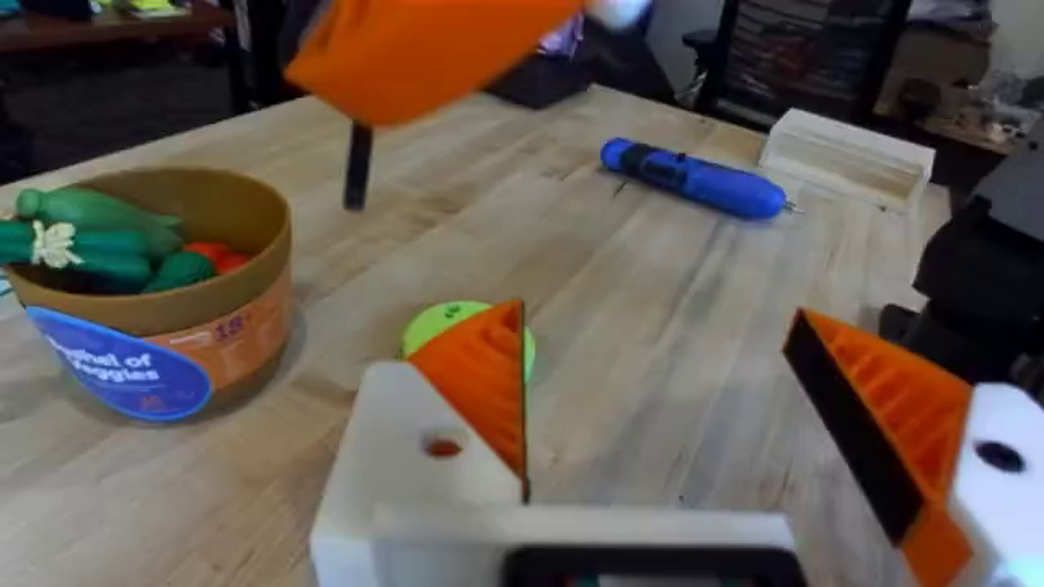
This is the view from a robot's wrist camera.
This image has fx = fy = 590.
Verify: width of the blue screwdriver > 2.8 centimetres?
yes
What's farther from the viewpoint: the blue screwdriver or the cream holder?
the cream holder
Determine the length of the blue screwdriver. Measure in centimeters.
21.3 centimetres
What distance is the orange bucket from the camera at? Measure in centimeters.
28.0 centimetres
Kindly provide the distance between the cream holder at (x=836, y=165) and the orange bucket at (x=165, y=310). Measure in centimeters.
76.9 centimetres
